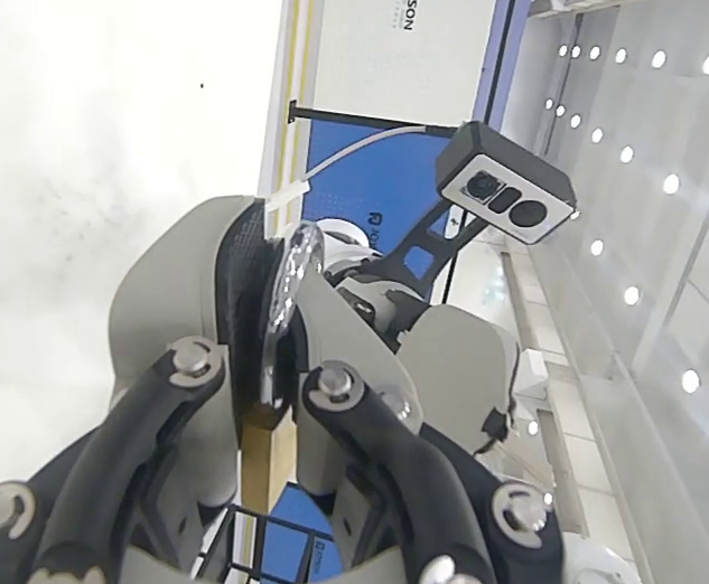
Question: Where along the depth axis is pixel x=432, y=194, counting from the camera? Give it in cm.
Answer: 342.7

Question: Where along the depth axis is pixel x=644, y=176, counting from the camera? Give it in cm.
Answer: 795.5

Question: Where along the depth axis is pixel x=72, y=150, counting from the camera? Give it in cm.
Answer: 31.3

